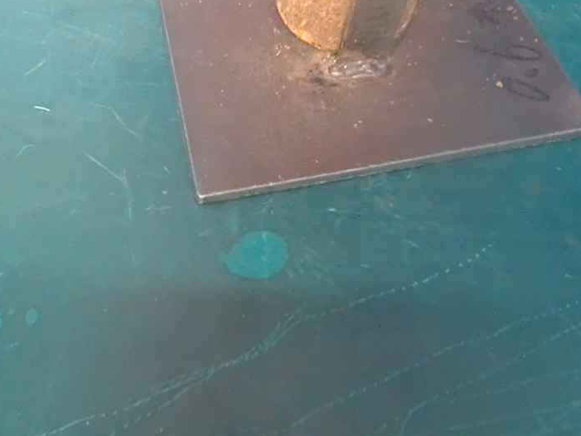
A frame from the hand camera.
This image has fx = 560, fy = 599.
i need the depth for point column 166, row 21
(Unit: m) 0.226 meters.
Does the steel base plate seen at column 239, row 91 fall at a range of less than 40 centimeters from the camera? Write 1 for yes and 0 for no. 1
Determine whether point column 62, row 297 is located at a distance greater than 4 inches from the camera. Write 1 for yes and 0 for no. 1
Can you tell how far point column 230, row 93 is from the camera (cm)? Roughly 21.4 centimeters from the viewpoint.
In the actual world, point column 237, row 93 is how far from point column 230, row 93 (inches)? I'd say 0.1 inches.
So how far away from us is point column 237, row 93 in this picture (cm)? That's 21.4 centimeters.
